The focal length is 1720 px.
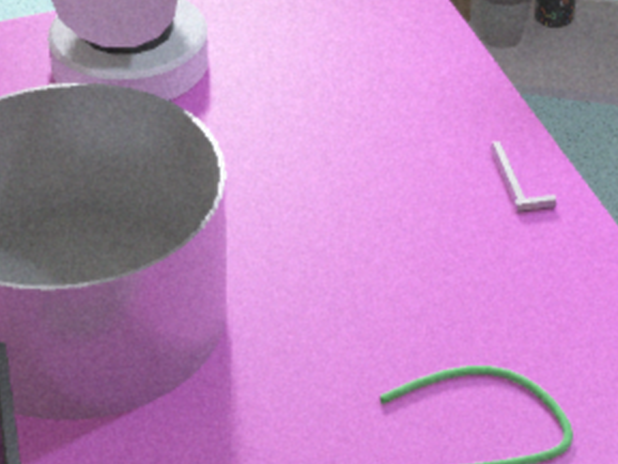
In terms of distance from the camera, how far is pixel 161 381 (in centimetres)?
107.8

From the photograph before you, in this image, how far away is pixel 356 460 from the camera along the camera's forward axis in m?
1.047

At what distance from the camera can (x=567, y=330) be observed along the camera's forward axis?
1130 mm

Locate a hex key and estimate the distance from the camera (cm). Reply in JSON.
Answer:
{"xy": [516, 189], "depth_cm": 122.5}

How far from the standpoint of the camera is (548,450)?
1.045m

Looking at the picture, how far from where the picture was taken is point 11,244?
118.9 cm

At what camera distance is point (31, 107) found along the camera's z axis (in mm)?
1145
